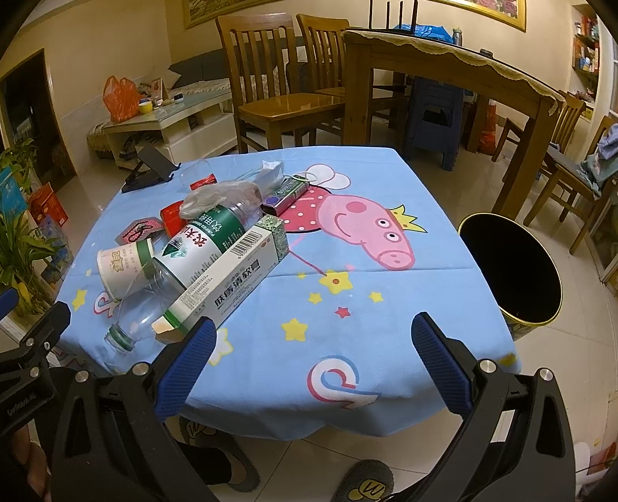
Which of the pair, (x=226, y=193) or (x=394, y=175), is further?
(x=394, y=175)

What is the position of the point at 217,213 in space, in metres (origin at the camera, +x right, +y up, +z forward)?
(-0.092, 0.037, 0.231)

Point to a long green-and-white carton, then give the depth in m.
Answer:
(227, 280), 0.194 m

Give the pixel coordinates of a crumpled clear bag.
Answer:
(223, 197)

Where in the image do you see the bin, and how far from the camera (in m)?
[511, 270], 0.379 m

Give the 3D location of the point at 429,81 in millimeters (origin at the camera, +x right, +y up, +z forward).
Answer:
(666, 934, 974)

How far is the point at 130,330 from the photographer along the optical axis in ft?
0.560

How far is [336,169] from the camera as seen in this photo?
39.7 centimetres

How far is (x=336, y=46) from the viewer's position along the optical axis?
1056 mm

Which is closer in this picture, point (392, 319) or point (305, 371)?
point (305, 371)

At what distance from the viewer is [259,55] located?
900mm

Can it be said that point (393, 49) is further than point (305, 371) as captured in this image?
Yes

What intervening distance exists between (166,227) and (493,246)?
58.2 centimetres

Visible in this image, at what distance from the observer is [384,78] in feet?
5.395

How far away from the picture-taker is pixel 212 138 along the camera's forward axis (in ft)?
4.357

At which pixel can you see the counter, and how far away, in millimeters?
(388, 317), 205 millimeters

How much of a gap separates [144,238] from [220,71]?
275.0 cm

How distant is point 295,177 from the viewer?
340 mm

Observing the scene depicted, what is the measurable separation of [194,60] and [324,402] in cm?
337.9

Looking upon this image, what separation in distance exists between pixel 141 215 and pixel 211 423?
1.123 ft

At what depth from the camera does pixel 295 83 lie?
105.3 centimetres
